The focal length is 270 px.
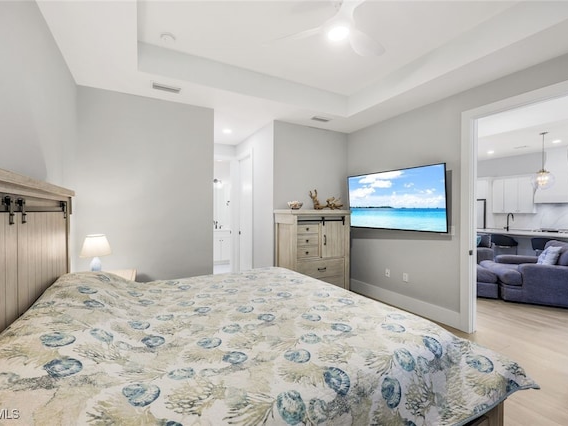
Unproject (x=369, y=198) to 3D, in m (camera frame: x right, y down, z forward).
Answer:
(1.18, -0.20, 3.86)

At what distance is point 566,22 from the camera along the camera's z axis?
191cm

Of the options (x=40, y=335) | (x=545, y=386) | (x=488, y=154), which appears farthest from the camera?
(x=488, y=154)

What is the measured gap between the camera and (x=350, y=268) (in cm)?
440

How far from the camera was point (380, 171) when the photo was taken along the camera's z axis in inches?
153

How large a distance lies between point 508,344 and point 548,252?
2.22m

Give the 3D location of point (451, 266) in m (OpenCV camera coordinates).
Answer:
(1.84, 0.59, 3.12)

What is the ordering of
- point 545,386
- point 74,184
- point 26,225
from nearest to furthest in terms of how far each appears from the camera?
point 26,225 → point 545,386 → point 74,184

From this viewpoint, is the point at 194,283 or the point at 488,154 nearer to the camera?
the point at 194,283

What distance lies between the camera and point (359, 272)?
14.0 feet

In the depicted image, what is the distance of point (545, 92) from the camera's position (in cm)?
239

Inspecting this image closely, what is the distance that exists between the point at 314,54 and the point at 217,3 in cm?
105

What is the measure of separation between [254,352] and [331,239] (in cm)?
282

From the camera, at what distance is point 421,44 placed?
8.40 feet

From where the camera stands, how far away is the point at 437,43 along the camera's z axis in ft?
8.34

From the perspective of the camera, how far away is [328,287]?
6.40 feet

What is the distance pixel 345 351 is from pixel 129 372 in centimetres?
75

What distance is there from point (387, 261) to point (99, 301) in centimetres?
349

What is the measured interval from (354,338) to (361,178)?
10.1ft

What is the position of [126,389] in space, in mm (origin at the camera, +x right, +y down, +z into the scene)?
(-438, 490, 734)

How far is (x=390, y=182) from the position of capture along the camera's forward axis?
140 inches

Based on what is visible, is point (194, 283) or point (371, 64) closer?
point (194, 283)

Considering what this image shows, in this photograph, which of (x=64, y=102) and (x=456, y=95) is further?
(x=456, y=95)
